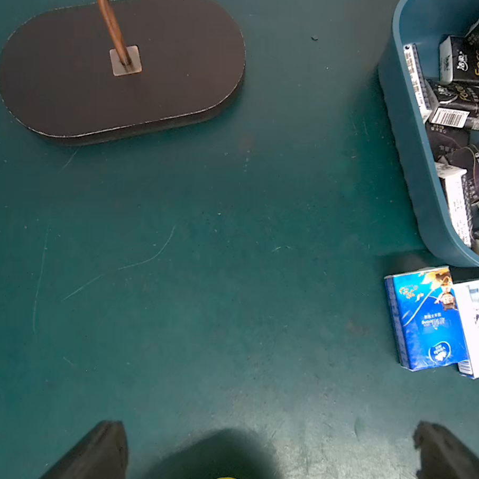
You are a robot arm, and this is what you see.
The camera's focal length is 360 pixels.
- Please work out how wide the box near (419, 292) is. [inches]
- approx. 2.1 in
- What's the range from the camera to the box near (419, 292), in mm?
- approx. 297 mm
